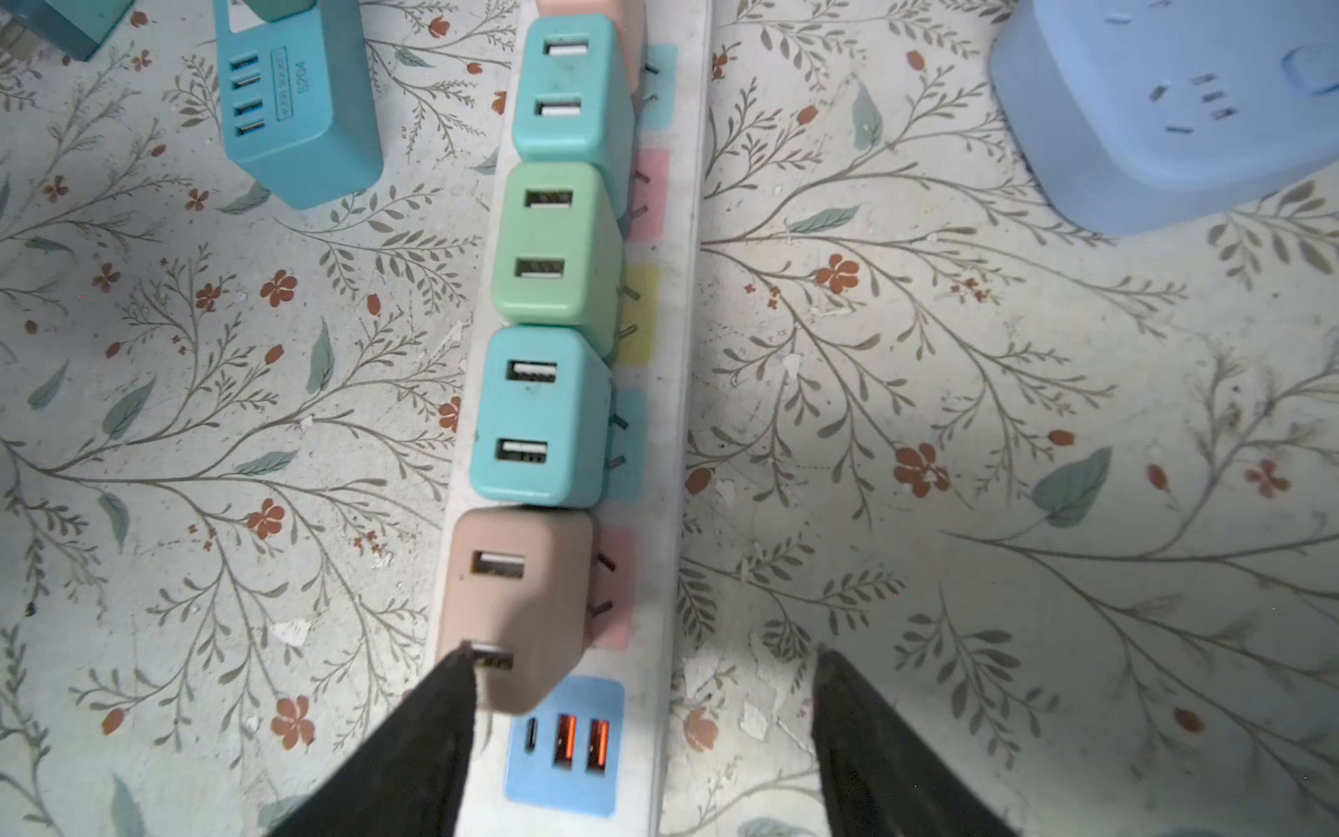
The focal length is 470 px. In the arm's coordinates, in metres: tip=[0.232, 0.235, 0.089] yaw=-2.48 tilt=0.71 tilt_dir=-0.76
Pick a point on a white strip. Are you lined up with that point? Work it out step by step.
White strip: at (674, 432)
Spot straight below the gripper: (660, 624)
Offset right in the picture ≈ 0.005 m
Offset up in the picture ≈ 0.055 m
Picture right, in the arm's axes = (cos(yaw), sin(yaw)) = (cos(-2.48), sin(-2.48)) = (-0.789, -0.614)
Picture up, in the arm's axes = (-sin(yaw), cos(yaw)) = (0.614, -0.789)
Move = offset right × picture right + offset up × picture up = 0.005 × (-0.789, -0.614) + 0.055 × (0.614, -0.789) = (0.030, -0.046) m
New position = tip + move = (0.232, 0.235) + (0.030, -0.046) = (0.262, 0.189) m
Distance to move = √(0.030² + (-0.046)²) = 0.055 m
Lined up (within 0.02 m)? 0.055 ≥ 0.02, so no
